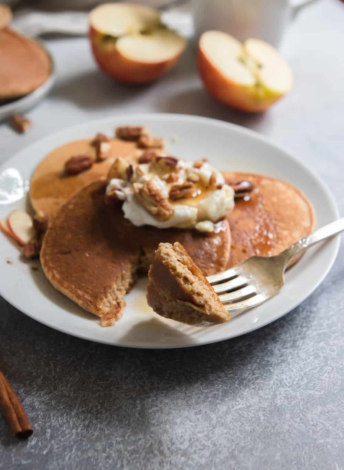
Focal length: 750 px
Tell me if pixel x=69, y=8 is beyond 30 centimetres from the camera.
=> yes
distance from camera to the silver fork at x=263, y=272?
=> about 39.9 centimetres
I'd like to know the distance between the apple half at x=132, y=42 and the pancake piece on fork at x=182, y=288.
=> about 27.3 centimetres
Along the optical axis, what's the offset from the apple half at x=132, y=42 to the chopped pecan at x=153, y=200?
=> about -16.3 centimetres
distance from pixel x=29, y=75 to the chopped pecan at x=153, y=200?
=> about 20.3 centimetres
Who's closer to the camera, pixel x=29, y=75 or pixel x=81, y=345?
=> pixel x=81, y=345
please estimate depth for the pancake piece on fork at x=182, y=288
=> about 35.7 centimetres
